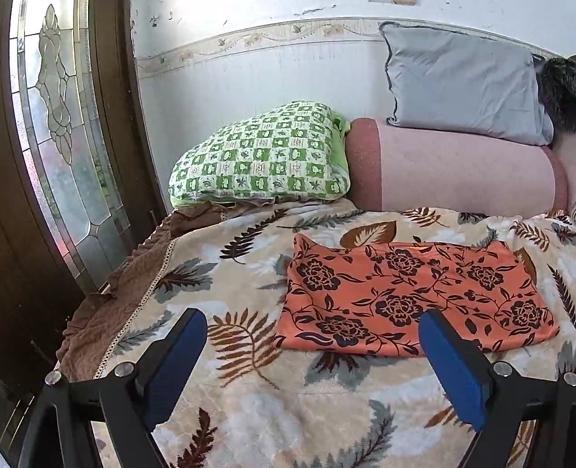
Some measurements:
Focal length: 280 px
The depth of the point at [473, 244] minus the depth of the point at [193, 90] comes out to -454 mm.
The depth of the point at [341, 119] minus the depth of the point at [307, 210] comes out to 217 mm.
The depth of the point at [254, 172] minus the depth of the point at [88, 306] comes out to 265 mm.
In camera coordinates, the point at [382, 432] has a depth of 256 mm.
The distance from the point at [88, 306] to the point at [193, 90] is 923 mm.
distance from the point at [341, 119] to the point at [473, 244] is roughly 619 mm
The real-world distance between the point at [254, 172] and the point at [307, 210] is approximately 168 mm.
